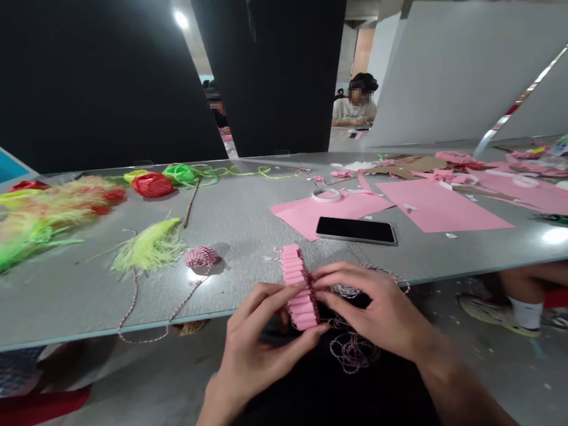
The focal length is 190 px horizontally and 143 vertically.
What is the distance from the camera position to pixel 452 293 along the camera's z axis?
1.063 meters

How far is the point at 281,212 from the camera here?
0.505 meters

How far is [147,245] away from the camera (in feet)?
1.365

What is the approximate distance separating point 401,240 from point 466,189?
41.7 centimetres

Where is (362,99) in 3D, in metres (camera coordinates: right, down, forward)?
(0.698, -1.331, 1.599)

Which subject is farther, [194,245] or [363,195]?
[363,195]

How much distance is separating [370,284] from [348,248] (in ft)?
0.628

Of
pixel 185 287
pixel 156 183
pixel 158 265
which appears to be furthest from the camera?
pixel 156 183

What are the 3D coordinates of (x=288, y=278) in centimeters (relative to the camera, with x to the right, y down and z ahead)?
(0.6, 10.5, 22.7)

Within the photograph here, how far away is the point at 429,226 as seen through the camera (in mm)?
419

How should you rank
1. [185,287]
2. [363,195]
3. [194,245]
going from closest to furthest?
[185,287]
[194,245]
[363,195]

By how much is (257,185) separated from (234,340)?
1.874 feet

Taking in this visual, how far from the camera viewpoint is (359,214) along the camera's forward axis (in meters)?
0.474

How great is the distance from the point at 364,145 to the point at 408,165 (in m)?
0.500

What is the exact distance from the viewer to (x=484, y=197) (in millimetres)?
520

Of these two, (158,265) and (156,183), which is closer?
(158,265)

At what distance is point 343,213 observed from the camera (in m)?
0.478

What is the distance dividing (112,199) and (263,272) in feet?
2.031

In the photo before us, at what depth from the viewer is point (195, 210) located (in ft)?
1.836

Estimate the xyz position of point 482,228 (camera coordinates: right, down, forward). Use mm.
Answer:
(469, 48, 407)

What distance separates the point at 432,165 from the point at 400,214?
1.480ft

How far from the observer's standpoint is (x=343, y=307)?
0.664ft
